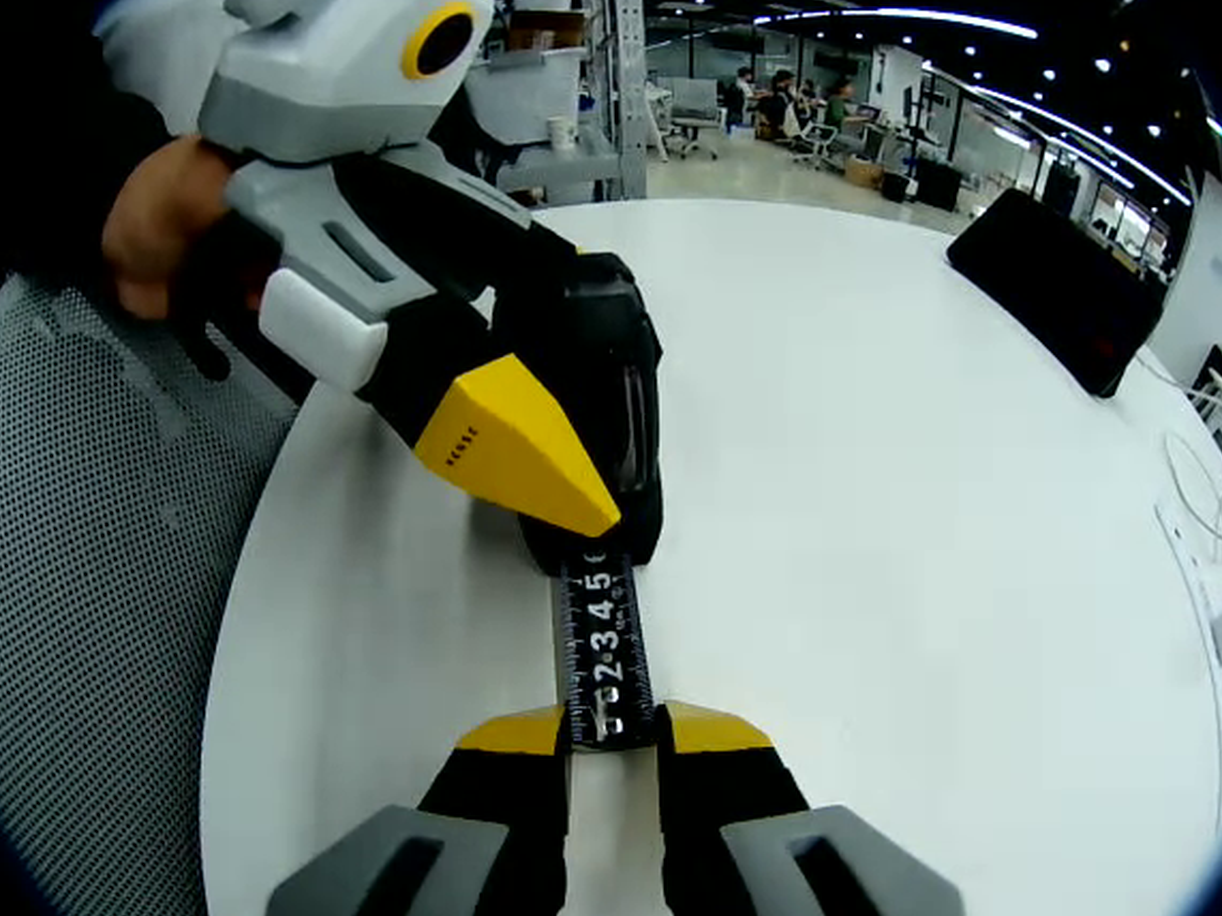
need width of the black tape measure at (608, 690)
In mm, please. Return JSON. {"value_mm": 22}
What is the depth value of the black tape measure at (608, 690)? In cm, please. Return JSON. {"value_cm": 12}
